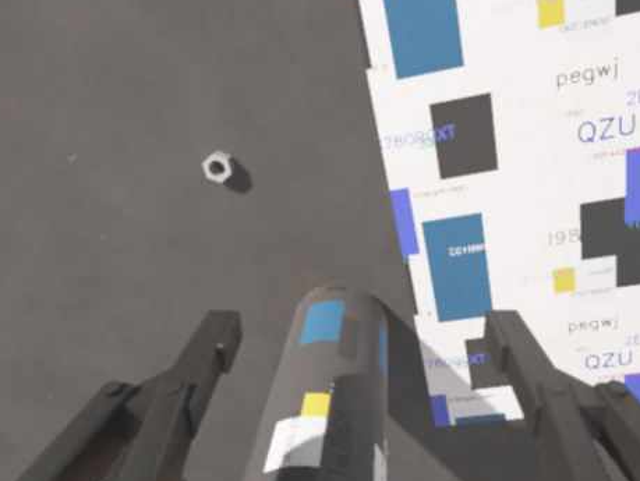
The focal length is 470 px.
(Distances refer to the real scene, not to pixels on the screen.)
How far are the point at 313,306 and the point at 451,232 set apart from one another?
8.2 cm

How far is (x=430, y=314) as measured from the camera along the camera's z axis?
0.864 feet

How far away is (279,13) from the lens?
20.4 centimetres

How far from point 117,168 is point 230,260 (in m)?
0.07

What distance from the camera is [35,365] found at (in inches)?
12.64

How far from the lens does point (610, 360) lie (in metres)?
0.26

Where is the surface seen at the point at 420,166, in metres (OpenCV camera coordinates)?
(0.050, -0.037, 0.226)

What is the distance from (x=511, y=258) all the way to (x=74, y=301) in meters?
0.25

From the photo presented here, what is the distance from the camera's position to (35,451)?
14.13 inches

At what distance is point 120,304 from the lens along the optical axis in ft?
0.95

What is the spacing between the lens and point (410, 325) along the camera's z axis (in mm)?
269

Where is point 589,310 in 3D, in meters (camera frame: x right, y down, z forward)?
(0.148, 0.038, 0.248)

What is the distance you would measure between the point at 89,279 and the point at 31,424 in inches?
5.38

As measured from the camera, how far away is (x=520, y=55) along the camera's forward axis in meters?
0.20
